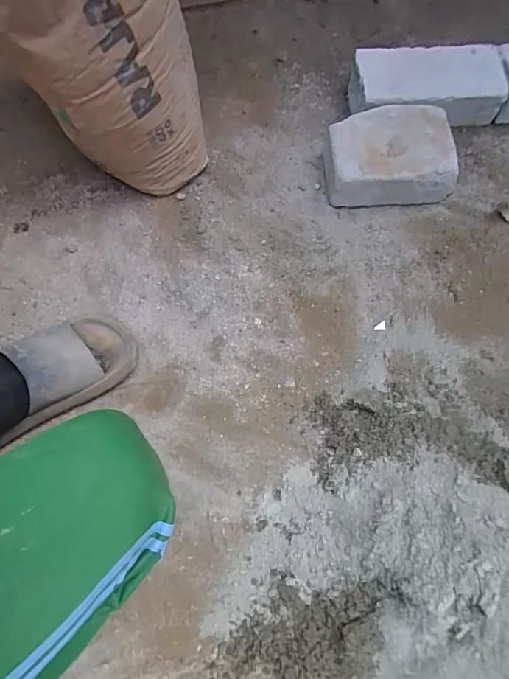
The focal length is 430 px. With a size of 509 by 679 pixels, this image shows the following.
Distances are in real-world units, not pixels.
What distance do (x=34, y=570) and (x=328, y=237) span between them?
0.605 m

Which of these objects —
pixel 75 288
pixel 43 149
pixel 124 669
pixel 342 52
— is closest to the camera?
pixel 124 669

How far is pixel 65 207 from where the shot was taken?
2.361 feet

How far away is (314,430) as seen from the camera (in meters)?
0.610

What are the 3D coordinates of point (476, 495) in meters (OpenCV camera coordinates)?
(0.263, 0.185, 0.507)

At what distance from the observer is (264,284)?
27.15 inches

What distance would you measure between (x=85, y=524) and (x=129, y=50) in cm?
52.5

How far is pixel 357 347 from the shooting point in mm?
662

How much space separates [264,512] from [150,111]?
1.843ft

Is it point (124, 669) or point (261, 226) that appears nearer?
point (124, 669)

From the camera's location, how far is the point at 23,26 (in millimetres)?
437

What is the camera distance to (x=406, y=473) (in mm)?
537

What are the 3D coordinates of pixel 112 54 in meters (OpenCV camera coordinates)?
(-0.167, -0.334, 0.507)

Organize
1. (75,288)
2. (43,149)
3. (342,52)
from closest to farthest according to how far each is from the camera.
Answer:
(75,288)
(43,149)
(342,52)

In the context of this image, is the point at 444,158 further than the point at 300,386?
Yes

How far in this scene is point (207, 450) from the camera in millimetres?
593

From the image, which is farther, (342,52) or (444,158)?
(342,52)

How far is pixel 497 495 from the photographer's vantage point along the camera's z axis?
51.0cm

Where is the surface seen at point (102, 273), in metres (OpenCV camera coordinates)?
(-0.239, -0.104, 0.678)

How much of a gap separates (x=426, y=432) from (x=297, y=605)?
27.1cm

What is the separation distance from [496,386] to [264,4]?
919 mm

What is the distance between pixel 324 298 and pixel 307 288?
3.2cm

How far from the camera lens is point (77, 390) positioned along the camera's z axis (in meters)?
0.574
